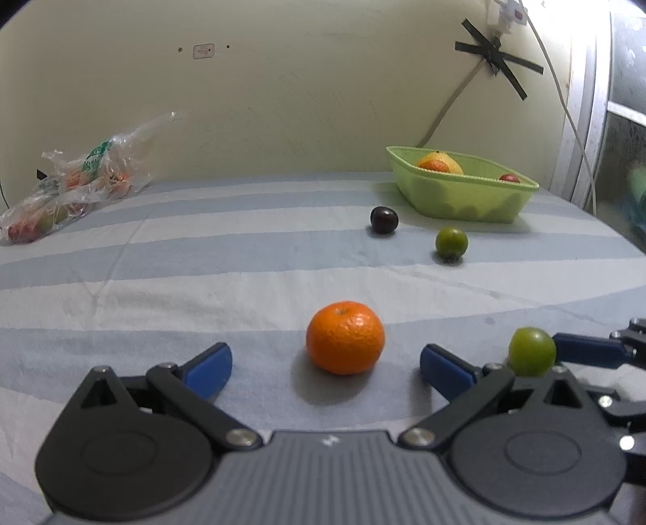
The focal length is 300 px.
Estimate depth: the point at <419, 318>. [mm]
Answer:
180
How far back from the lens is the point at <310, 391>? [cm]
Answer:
13.8
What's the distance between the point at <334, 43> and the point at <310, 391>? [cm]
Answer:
46.9
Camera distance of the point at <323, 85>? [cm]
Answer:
39.8
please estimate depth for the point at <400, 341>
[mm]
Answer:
165
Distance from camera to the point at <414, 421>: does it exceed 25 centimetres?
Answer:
Nope.
